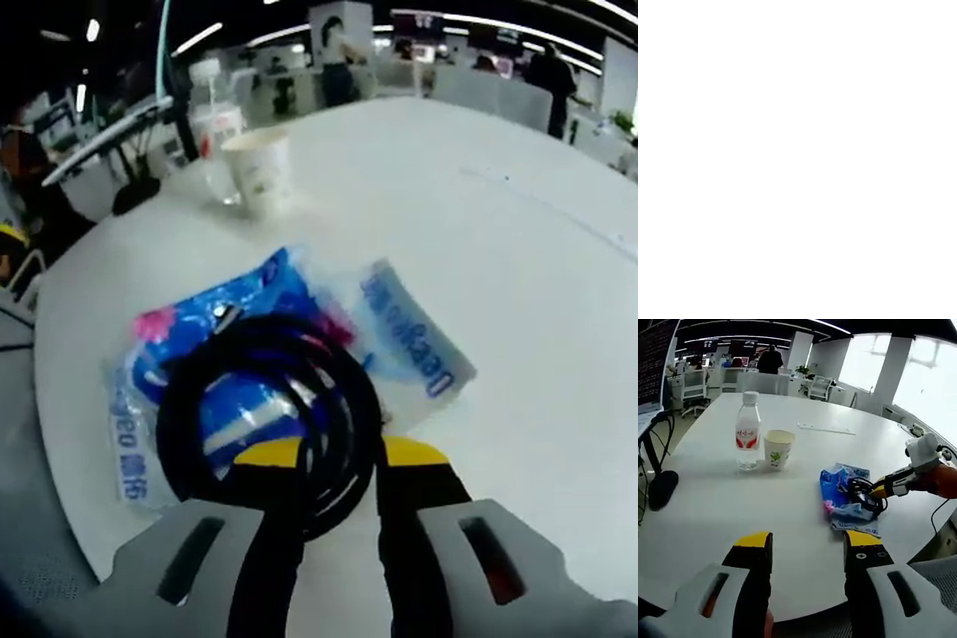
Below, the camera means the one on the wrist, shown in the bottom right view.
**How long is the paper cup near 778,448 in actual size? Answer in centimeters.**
9.0

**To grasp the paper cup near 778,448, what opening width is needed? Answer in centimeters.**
6.1

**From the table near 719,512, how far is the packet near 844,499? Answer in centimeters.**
24.8

